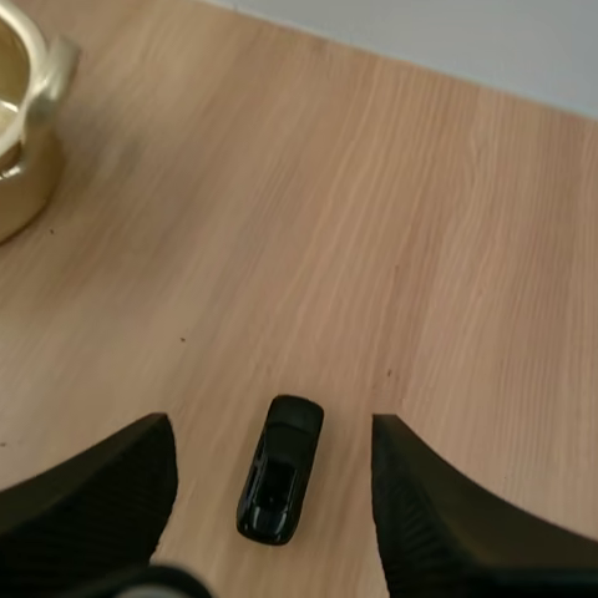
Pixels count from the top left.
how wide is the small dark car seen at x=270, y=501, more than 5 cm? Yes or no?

No.

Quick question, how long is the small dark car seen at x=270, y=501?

Approximately 6 cm.

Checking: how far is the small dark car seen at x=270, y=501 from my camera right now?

Approximately 21 cm.

